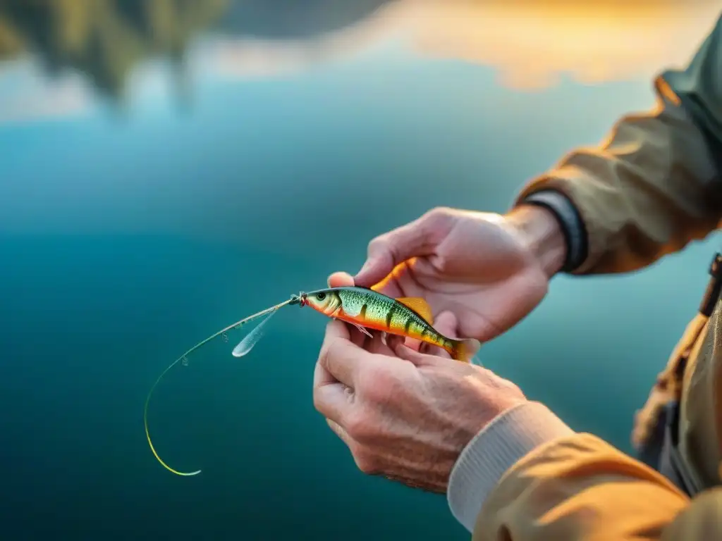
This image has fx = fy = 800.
Q: Depth reading at the spot at 371,409?
A: roughly 492 mm
Q: Range to the spot at 714,375?
A: roughly 479 mm
Q: Give the depth of the white knit sweater cuff near 499,455 relative to the camera.
A: roughly 443 mm
Q: For the spot at 353,307 and the spot at 472,229, which is farther from the camera?
A: the spot at 472,229
